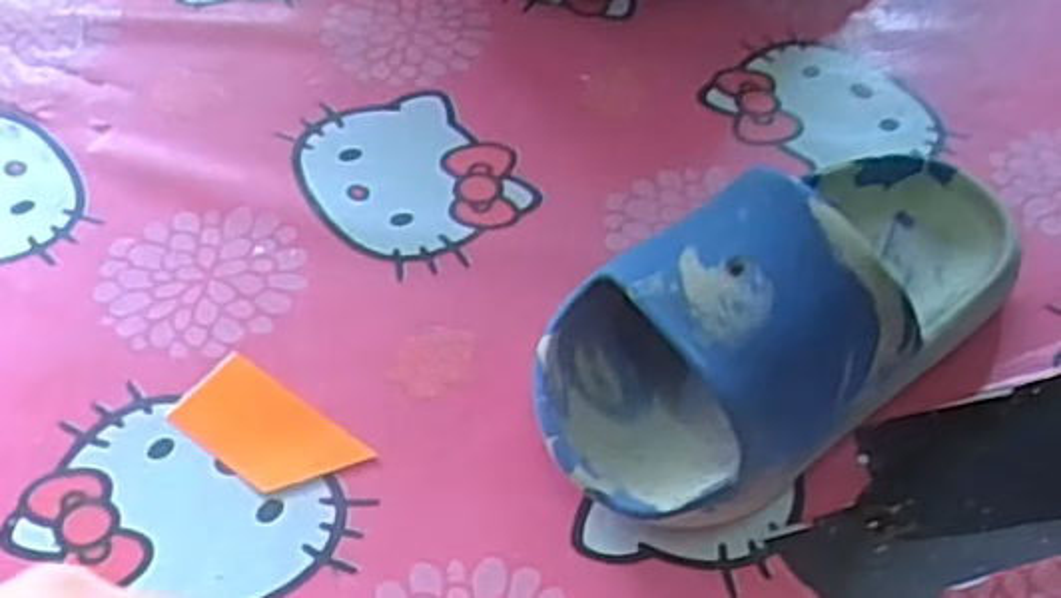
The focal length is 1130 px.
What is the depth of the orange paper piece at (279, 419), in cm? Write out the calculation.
Edges: (218, 362), (358, 464)
Actual size ≈ 5.2 cm
Size in the image = sqrt((358 - 218)^2 + (464 - 362)^2) = 173 px
Distance = focal length * actual size / size in the image = 1130 * 5.2 / 173 = 34.0 cm
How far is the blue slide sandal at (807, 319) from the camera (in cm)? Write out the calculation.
Edges: (573, 480), (949, 165)
Actual size ≈ 14.9 cm
Size in the image = sqrt((949 - 573)^2 + (480 - 165)^2) = 491 px
Distance = focal length * actual size / size in the image = 1130 * 14.9 / 491 = 34.3 cm
